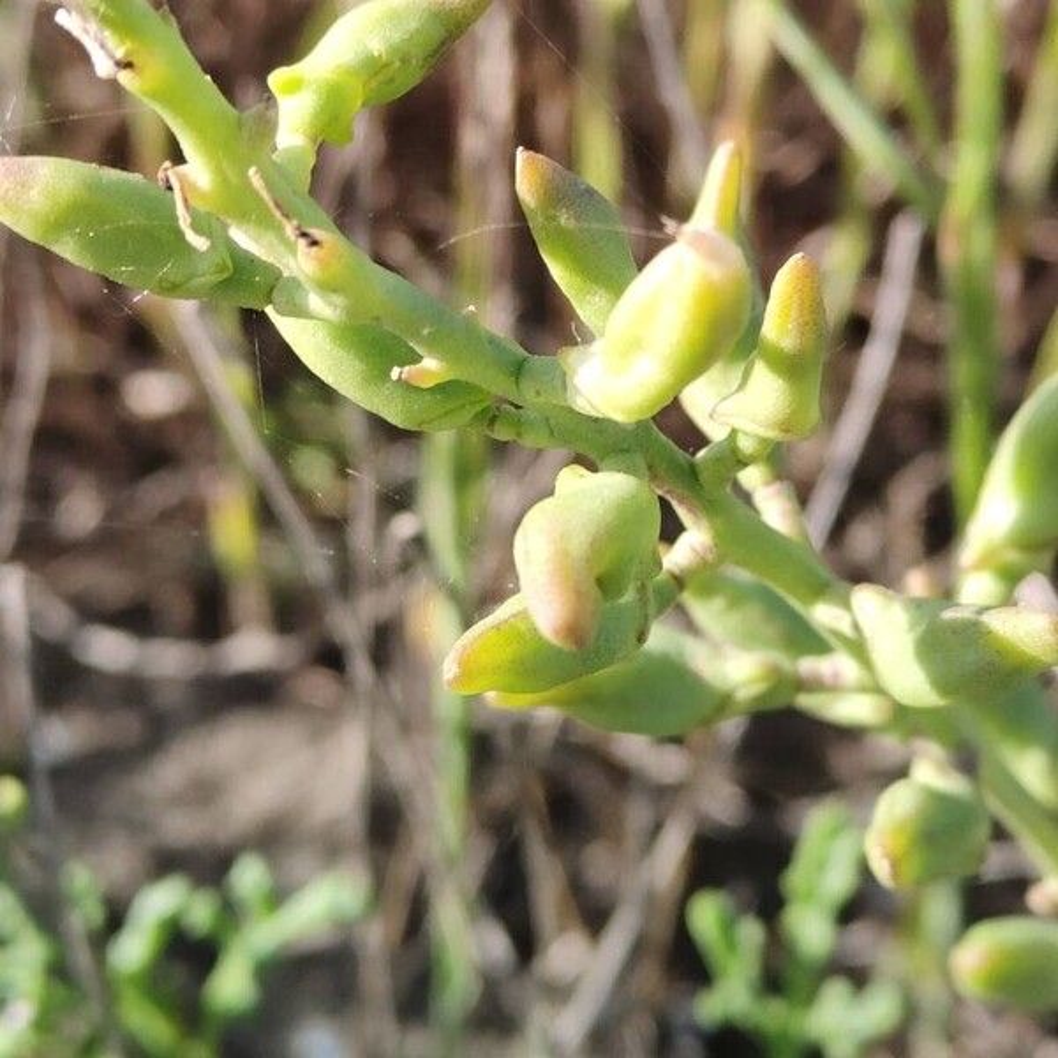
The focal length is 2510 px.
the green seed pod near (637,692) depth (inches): 6
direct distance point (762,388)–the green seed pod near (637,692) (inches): 1
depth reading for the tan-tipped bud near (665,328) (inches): 5
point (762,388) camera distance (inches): 6
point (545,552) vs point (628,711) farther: point (628,711)
